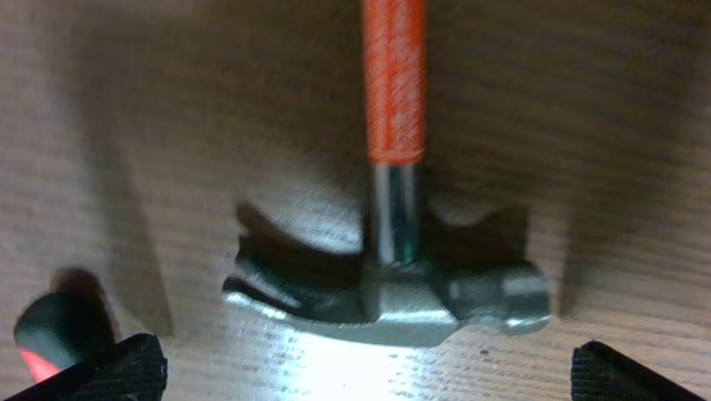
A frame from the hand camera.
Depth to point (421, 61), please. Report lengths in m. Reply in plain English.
The estimated depth of point (421, 61) from the camera is 0.070 m.
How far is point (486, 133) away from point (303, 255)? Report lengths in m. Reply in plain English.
Point (486, 133) and point (303, 255) are 0.048 m apart.
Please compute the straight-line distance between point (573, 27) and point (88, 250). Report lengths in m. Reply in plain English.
distance from point (573, 27) to point (88, 250) is roughly 0.111 m
